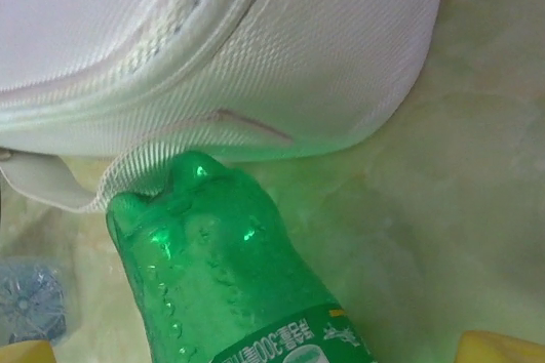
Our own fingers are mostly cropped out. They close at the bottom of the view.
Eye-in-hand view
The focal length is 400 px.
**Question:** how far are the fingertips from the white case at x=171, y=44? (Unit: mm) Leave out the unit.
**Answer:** 69

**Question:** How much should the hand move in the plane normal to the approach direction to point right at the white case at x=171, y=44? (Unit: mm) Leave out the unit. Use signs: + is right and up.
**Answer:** (-15, 67)

